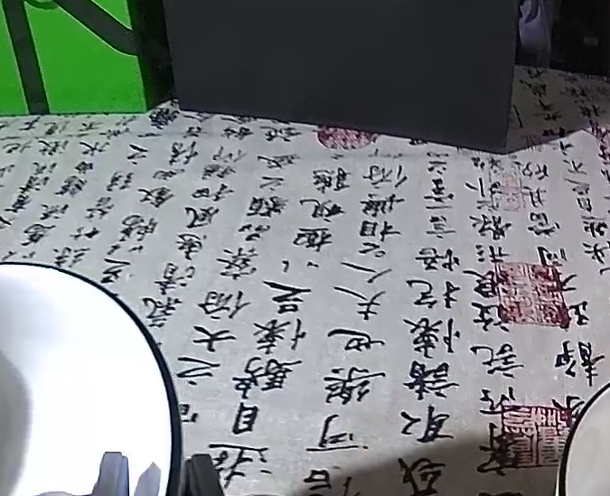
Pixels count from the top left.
Question: From the camera, how far is the spot at [551, 210], in centimetres?
Answer: 41.2 centimeters

Question: I'd like to know how much farther the spot at [248, 103] is than the spot at [24, 474] from where the camera is. Use centimetres.
Answer: 34.9 centimeters

Question: What distance is the spot at [446, 449] from the camera at, in centimetres?
Answer: 27.3 centimeters

Question: Compute the depth of the spot at [153, 58] in camera coordinates. Use centimetres.
Answer: 52.5 centimeters

